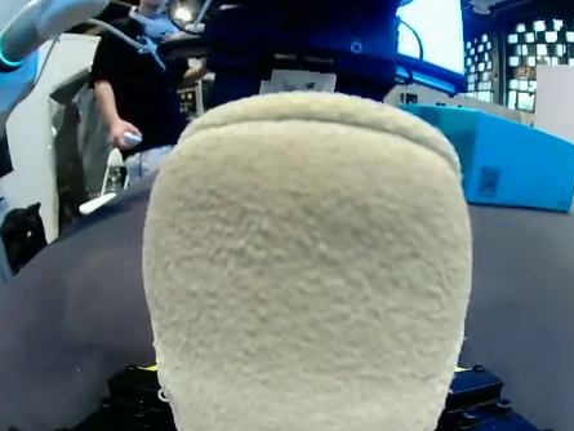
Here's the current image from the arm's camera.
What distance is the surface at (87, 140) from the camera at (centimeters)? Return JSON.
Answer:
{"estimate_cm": 218.8}
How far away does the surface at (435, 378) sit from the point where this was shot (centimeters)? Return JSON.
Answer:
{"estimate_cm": 4.3}
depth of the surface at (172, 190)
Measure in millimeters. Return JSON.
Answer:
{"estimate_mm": 50}
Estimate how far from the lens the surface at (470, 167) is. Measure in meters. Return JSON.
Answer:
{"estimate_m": 0.328}
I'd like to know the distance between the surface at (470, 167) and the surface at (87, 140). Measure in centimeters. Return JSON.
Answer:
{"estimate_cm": 308.3}
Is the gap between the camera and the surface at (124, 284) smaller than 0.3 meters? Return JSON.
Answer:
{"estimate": true}
